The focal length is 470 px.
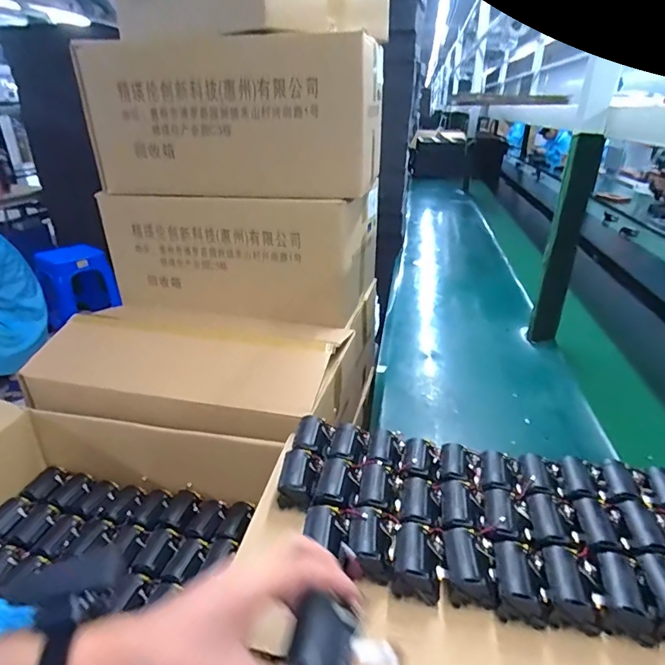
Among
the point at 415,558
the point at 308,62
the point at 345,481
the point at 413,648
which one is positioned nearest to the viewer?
the point at 413,648

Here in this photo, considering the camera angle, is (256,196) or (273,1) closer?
(273,1)

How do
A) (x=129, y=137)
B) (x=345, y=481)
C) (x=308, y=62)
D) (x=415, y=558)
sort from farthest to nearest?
(x=129, y=137), (x=308, y=62), (x=345, y=481), (x=415, y=558)

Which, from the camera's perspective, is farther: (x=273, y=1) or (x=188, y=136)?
(x=188, y=136)

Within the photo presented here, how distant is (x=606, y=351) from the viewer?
3.611 feet

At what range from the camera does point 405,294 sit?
1292 millimetres

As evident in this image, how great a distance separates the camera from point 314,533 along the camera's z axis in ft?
1.603

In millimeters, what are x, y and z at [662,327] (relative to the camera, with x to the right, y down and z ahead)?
(745, -11, 1057)

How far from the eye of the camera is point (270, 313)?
957 mm

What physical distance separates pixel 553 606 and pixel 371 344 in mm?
786

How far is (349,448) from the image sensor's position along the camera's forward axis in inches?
24.08

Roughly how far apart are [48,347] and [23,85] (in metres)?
1.564

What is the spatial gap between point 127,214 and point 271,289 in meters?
0.313

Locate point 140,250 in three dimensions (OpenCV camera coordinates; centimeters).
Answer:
(-39.2, -16.7, 95.4)

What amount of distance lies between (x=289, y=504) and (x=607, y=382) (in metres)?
0.853

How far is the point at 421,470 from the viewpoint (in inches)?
23.11

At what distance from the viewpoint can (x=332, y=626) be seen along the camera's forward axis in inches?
13.34

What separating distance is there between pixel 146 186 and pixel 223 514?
605mm

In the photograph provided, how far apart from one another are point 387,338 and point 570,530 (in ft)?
1.814

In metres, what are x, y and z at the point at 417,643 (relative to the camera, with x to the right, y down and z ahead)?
(0.078, 0.286, 0.429)

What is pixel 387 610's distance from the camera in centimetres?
45.7

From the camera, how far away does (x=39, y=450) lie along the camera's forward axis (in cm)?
80.2

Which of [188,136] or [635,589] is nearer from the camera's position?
[635,589]
